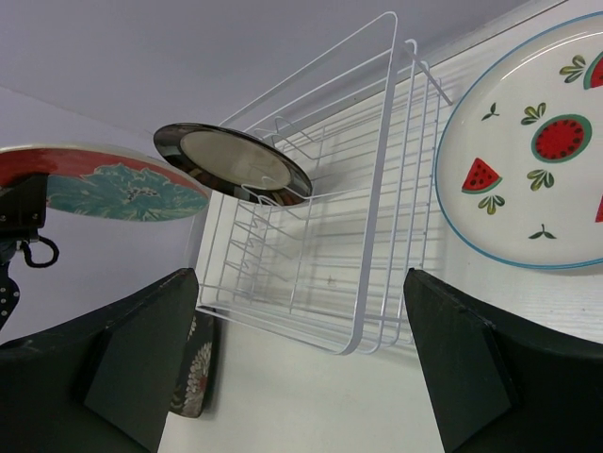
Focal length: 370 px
Q: The black-rimmed plate at (x=231, y=162) vs. the white plate at (x=537, y=160): which is farther from the gripper fingertips?
A: black-rimmed plate
Q: In this photo, is the gripper on the right or the left side of the red-and-teal plate at (x=113, y=184)?
A: right
Q: Moving the gripper 500 mm ahead, are its fingertips left short of the red-and-teal plate at (x=113, y=184)? (yes/no)
A: no
